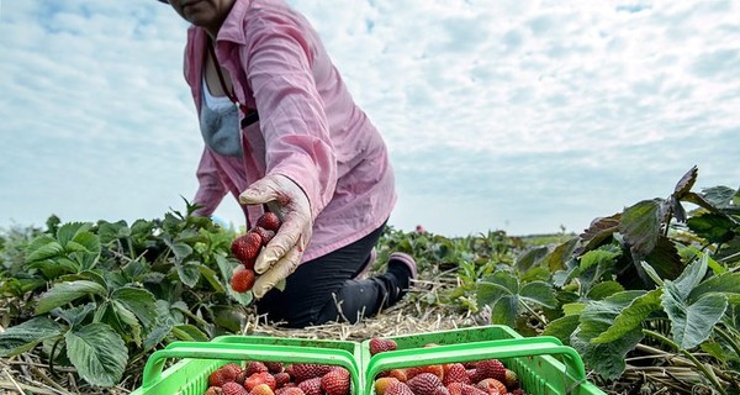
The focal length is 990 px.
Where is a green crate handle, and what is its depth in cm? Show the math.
Pixel: (243, 354)
Edges: (149, 357), (352, 357)
Size in pixels = 352 - 149 = 203 px
Real size ≈ 18.0 cm
Depth = focal length * real size / size in pixels = 990 * 18.0 / 203 = 87.8 cm
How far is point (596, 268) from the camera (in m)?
1.093
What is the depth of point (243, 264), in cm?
105.0
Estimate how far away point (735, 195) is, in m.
1.089
